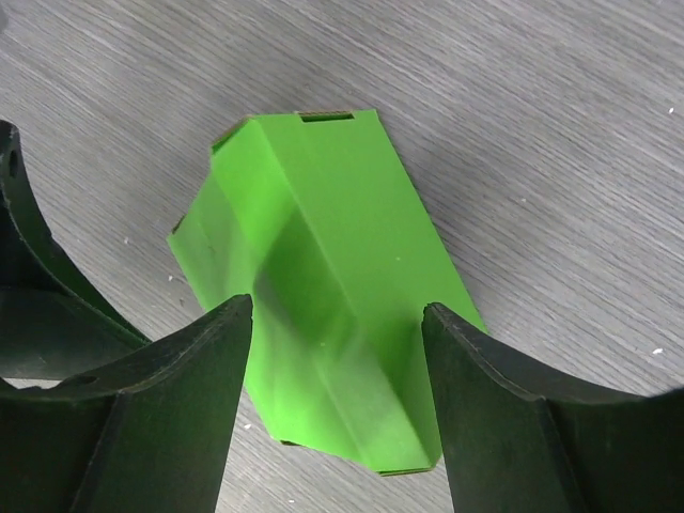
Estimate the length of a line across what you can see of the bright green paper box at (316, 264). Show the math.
Real span ~ 12.5 cm
Edge pixels: (243, 121), (420, 469)
Apparent span = sqrt((420 - 243)**2 + (469 - 121)**2) = 390 px
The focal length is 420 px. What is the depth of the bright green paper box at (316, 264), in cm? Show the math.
Depth = focal length * real span / apparent span = 420 * 12.5 / 390 = 13.5 cm
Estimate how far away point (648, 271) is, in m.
0.19
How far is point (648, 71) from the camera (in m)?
0.18
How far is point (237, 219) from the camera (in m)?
0.15
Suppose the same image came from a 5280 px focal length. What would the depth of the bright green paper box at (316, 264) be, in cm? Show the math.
Depth = focal length * real span / apparent span = 5280 * 12.5 / 390 = 169.2 cm
